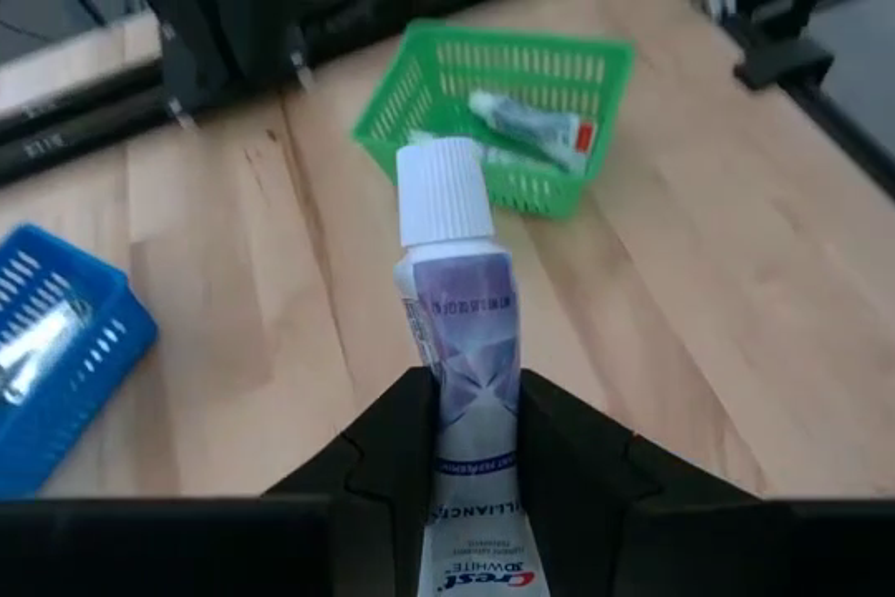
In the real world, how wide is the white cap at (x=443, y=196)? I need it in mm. 15mm
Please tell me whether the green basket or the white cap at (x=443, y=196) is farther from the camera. the green basket
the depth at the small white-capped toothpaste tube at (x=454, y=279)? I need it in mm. 87mm
